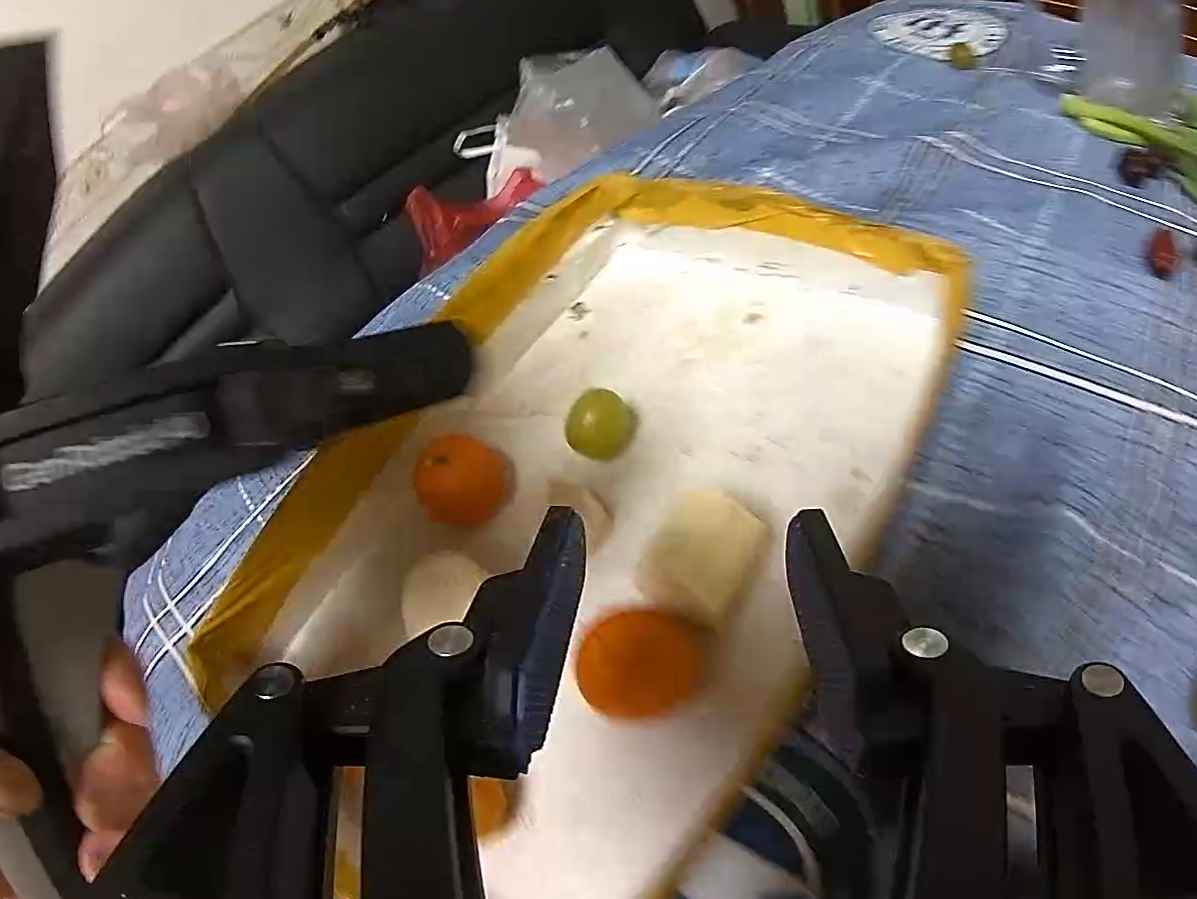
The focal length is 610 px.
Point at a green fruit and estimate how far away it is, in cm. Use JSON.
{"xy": [598, 425], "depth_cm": 23.0}
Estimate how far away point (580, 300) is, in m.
0.304
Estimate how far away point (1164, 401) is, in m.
0.186
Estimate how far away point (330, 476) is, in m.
0.215
